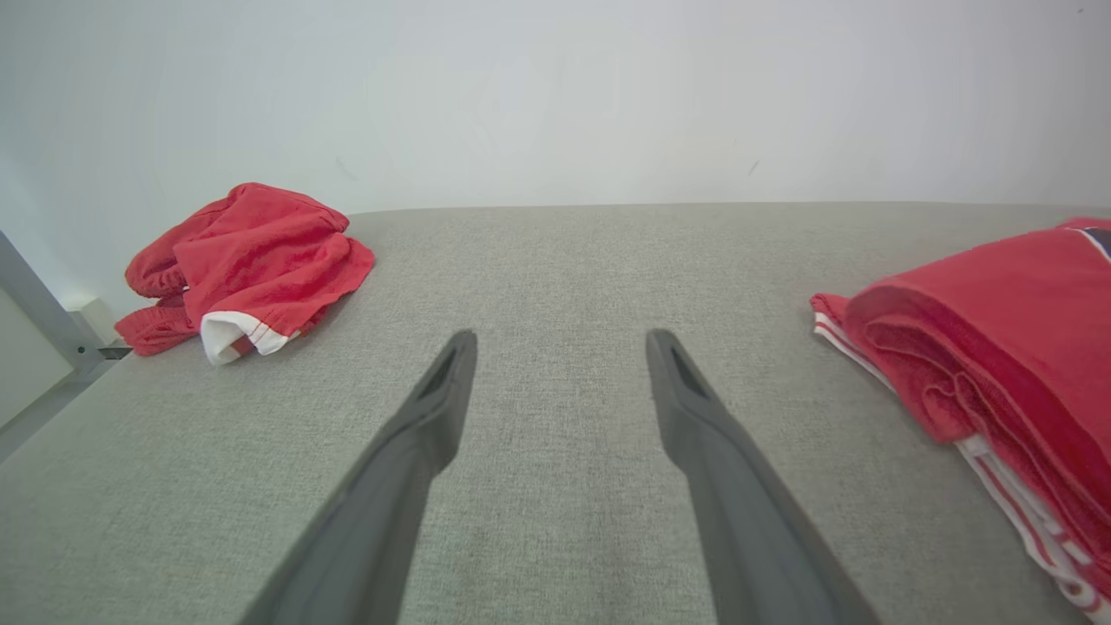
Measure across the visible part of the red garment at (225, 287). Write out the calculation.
Actual size: about 18.3 cm
Opposite edges: (134, 348), (339, 213)
Apparent size = sqrt((339 - 134)^2 + (348 - 213)^2) = 245 px
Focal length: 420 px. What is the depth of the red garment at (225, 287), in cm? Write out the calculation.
Distance from the camera = focal length * actual size / apparent size = 420 * 18.3 / 245 = 31.4 cm
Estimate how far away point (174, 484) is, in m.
0.20
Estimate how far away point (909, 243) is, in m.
0.34
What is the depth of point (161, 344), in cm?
29.0
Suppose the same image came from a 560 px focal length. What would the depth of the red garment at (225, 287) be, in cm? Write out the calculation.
Distance from the camera = focal length * actual size / apparent size = 560 * 18.3 / 245 = 41.8 cm
